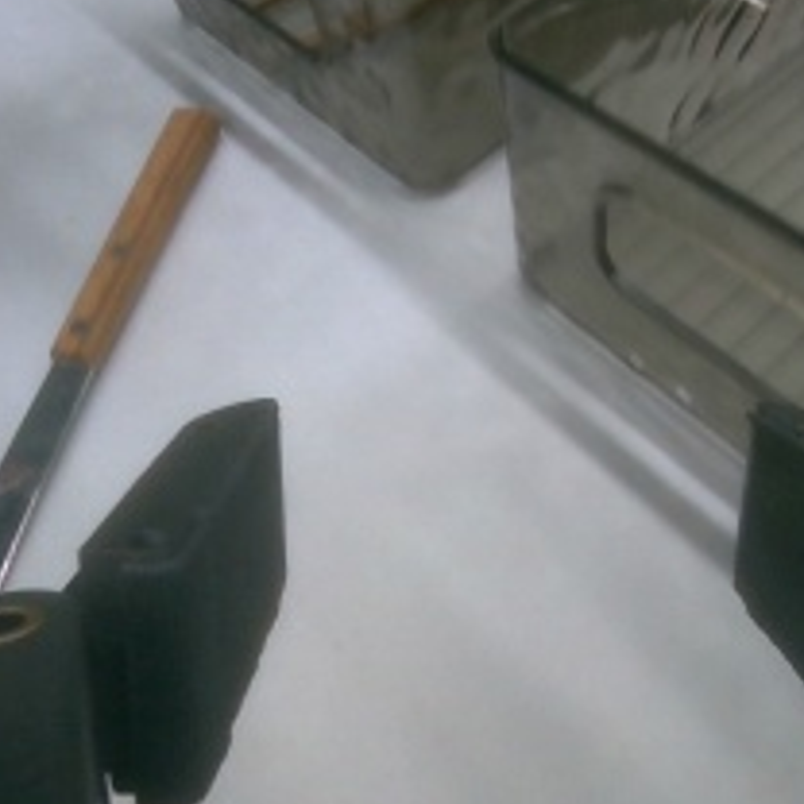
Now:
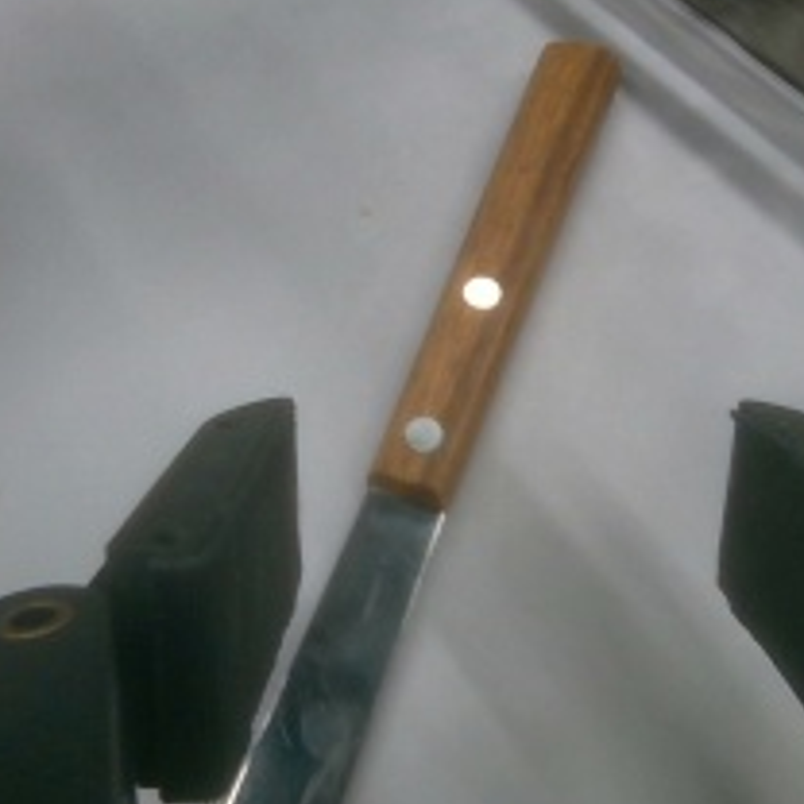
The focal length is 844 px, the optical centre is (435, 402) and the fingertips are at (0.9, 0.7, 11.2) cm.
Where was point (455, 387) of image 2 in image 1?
[99, 301]
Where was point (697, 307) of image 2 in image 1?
[253, 248]
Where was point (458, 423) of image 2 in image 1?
[99, 319]
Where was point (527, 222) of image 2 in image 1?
[148, 209]
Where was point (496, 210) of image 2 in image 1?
[133, 205]
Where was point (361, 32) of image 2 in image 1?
[76, 115]
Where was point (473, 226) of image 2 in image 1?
[120, 216]
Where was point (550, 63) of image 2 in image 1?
[172, 121]
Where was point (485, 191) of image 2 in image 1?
[129, 196]
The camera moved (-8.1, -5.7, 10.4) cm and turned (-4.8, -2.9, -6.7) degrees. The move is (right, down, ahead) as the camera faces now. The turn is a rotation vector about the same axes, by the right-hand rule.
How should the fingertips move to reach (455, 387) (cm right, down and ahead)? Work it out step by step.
In image 1: (99, 301)
Lens distortion: small
With the camera's turn undone = (99, 301) rotated by (4.8, 2.9, 6.7) degrees = (161, 195)
Parallax in x = 161 - 455 = -294 px
Pixels from centre = 161 - 435 = -274 px
Depth = (focal length * move right - pixels from centre * move ahead) / parallax = (844 * (-8.1) - (-274) * 10.4) / (-294) = (-6836.4 - (-2849.6)) / (-294) = -3986.8 / (-294) = 13.6 cm
Right of the camera = (x - centre x) * depth / focal length = (455 - 435) * 13.6 / 844 = 0.3 cm
Down from the camera = (y - centre y) * depth / focal length = (387 - 402) * 13.6 / 844 = -0.2 cm
From the fingertips = (right, down, depth) - fingertips = (0.3, -0.2, 13.6) - (0.9, 0.7, 11.2) = (-0.6, -0.9, 2.4) cm
Is that point where the fingertips would close? no
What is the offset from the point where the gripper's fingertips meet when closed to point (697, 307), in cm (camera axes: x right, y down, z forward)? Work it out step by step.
In image 1: (253, 248)
Lens distortion: small
With the camera's turn undone = (253, 248) rotated by (4.8, 2.9, 6.7) degrees = (318, 157)
Parallax in x = 318 - 697 = -379 px
Pixels from centre = 318 - 435 = -117 px
Depth = (focal length * move right - pixels from centre * move ahead) / parallax = (844 * (-8.1) - (-117) * 10.4) / (-379) = (-6836.4 - (-1216.8)) / (-379) = -5619.6 / (-379) = 14.8 cm
Right of the camera = (x - centre x) * depth / focal length = (697 - 435) * 14.8 / 844 = 4.6 cm
Down from the camera = (y - centre y) * depth / focal length = (307 - 402) * 14.8 / 844 = -1.7 cm
From the fingertips = (right, down, depth) - fingertips = (4.6, -1.7, 14.8) - (0.9, 0.7, 11.2) = (3.7, -2.4, 3.6) cm
Is that point where the fingertips would close? no
